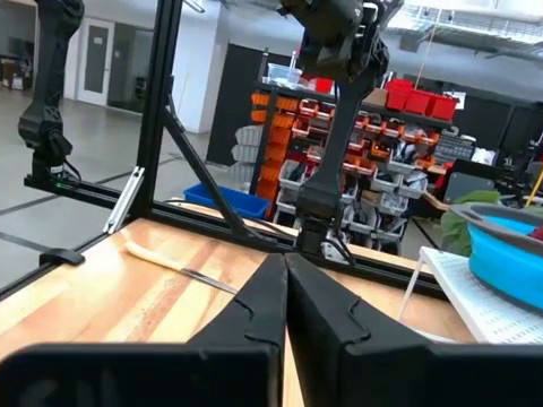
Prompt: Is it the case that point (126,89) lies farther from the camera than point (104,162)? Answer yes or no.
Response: yes

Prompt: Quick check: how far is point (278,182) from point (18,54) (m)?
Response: 4.65 m

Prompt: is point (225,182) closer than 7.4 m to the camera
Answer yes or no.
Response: yes

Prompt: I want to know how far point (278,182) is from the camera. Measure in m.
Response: 2.43 m

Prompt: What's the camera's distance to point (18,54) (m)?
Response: 4.76 m

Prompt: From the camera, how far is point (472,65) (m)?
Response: 4.50 m

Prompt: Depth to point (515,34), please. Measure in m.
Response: 4.40 m

